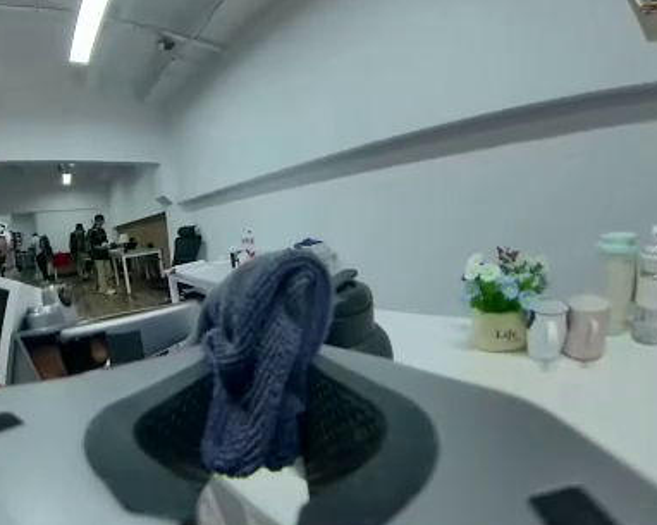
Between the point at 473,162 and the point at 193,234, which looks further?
the point at 193,234

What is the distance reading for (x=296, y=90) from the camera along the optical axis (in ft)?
5.870

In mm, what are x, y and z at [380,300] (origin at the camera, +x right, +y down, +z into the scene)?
(379, 274, 1943)

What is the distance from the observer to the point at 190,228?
310.3cm

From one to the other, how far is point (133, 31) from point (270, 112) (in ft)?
5.883

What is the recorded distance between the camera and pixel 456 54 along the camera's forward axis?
3.905 ft

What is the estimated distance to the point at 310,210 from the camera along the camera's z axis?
2.098 metres

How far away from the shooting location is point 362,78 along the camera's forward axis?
1.514 meters

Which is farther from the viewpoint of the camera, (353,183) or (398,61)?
(353,183)

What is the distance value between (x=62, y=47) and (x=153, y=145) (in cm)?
186.2

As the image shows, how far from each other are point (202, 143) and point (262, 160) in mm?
1108

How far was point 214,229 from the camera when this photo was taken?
2.927 meters

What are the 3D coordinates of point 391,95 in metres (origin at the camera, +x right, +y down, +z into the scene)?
(0.443, -1.020, 1.460)

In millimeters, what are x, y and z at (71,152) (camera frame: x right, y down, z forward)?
(-3231, -1316, 2075)

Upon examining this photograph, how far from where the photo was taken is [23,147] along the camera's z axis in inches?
60.84

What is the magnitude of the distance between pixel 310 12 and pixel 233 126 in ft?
4.320

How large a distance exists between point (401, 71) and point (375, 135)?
1.436 ft

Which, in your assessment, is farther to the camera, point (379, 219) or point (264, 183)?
point (264, 183)

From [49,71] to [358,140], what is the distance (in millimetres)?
3730

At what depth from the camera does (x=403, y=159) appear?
1605 mm

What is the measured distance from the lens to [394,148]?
1.618 meters
